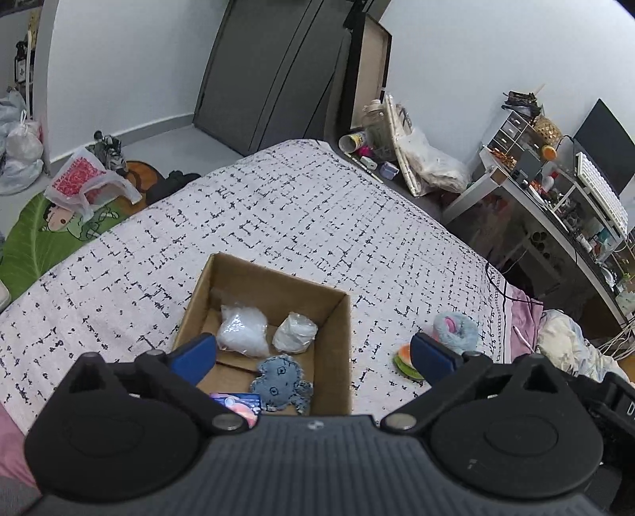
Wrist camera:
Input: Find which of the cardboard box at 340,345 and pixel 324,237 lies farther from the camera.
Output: Pixel 324,237
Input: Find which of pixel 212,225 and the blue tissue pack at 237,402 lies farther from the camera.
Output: Pixel 212,225
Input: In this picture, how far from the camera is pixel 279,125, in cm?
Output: 130.6 cm
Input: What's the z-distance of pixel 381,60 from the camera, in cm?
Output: 91.8 cm
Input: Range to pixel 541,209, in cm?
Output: 61.1 cm
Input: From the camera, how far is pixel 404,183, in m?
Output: 0.892 m
